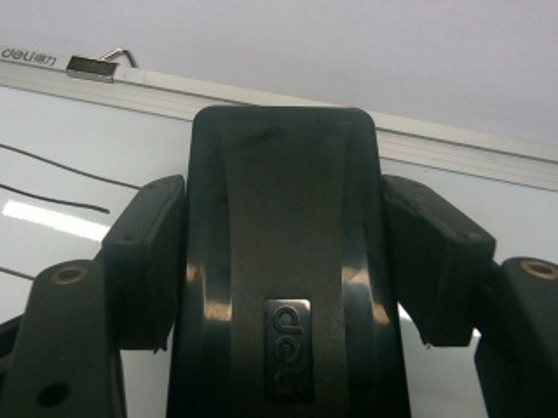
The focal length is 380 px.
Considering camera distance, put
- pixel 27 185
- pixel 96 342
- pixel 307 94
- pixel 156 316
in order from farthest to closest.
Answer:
1. pixel 307 94
2. pixel 27 185
3. pixel 156 316
4. pixel 96 342

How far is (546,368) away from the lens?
5.3 cm

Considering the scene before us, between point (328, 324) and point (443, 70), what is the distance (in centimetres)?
13.1

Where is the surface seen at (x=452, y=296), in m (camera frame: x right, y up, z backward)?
(0.033, -0.017, -0.076)

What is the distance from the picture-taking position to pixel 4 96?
0.136m

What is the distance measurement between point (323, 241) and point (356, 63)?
4.10 inches

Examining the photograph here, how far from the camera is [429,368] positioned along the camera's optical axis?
11.2 centimetres

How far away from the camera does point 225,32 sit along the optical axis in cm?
16.4

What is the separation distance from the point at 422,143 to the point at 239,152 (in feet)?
0.242

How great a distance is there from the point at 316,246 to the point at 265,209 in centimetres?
1.4

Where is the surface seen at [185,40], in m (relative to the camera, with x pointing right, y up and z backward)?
(-0.040, 0.073, -0.161)

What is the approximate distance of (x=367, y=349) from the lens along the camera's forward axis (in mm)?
77

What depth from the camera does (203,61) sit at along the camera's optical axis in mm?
157

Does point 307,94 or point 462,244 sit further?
point 307,94

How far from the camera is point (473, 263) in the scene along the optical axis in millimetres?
73

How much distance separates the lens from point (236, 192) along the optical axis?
9.0cm

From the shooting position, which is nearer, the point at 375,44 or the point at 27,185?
the point at 27,185

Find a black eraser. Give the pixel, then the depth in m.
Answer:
(281, 175), 0.092 m
